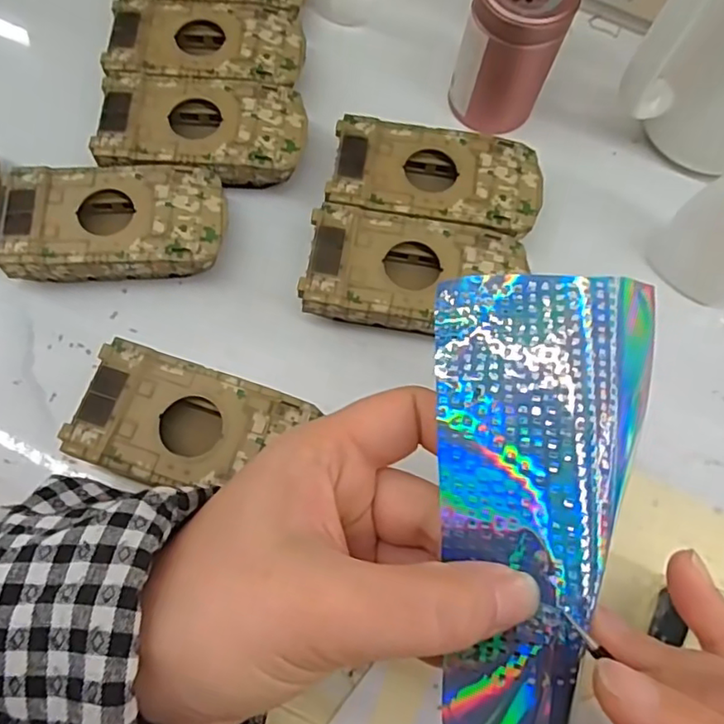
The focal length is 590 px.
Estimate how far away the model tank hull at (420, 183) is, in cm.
28.3
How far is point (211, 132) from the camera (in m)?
0.276
